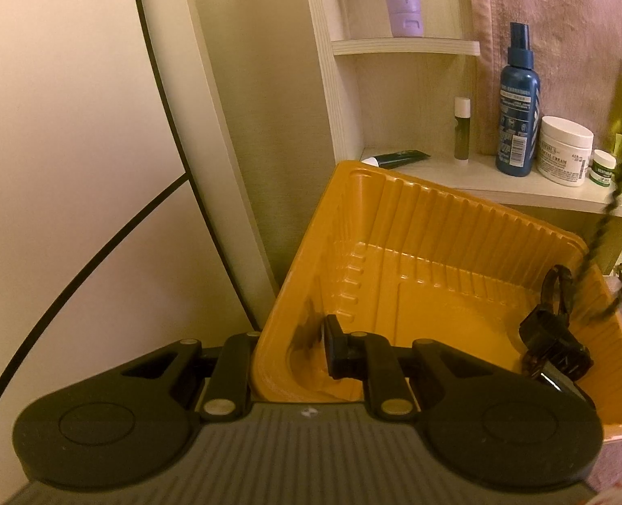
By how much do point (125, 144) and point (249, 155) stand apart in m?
0.175

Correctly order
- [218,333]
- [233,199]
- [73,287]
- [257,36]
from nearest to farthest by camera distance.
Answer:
1. [73,287]
2. [257,36]
3. [233,199]
4. [218,333]

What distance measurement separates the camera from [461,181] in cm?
25.6

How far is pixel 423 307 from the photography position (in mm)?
222

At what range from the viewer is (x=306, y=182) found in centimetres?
40.4

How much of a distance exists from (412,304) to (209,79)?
307 mm

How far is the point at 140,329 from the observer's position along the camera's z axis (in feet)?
0.951

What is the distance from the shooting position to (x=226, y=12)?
267 millimetres

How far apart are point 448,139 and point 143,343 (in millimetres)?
409

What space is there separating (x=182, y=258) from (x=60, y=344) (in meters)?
0.191

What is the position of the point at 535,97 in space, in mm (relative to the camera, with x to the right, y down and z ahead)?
(204, -140, 196)

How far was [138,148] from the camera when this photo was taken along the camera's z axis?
0.274 meters

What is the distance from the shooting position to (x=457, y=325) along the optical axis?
21.1cm

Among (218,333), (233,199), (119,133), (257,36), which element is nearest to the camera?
(119,133)

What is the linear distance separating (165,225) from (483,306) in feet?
1.103

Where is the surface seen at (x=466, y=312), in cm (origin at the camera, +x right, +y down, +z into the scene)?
(12.5, 4.9, 22.2)

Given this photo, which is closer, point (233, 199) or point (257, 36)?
point (257, 36)

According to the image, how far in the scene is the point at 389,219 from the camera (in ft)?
0.828

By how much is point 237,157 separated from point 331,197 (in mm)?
241

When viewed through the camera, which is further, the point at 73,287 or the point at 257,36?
the point at 257,36

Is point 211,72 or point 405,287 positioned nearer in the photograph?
point 405,287

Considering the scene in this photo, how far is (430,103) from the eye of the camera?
285mm

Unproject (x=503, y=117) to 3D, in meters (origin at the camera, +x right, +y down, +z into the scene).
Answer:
(0.183, -0.128, 0.230)
